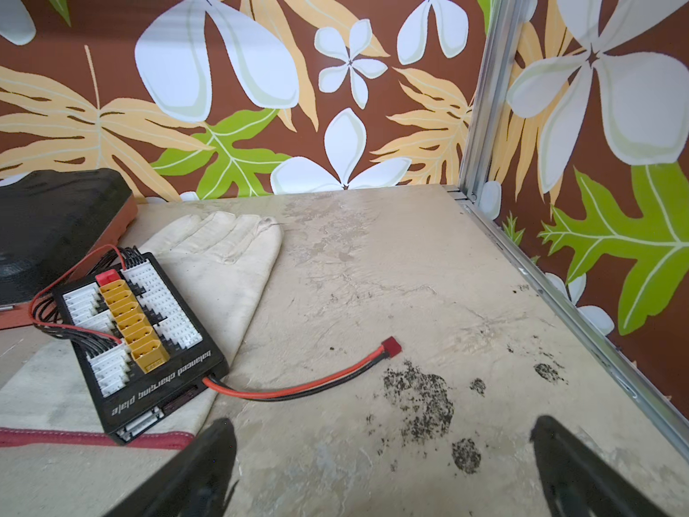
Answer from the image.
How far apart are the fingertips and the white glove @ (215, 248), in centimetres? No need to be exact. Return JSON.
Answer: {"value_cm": 28}
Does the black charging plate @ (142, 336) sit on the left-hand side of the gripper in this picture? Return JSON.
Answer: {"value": true}
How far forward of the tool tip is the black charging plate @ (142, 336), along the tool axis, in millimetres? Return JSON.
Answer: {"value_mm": 101}
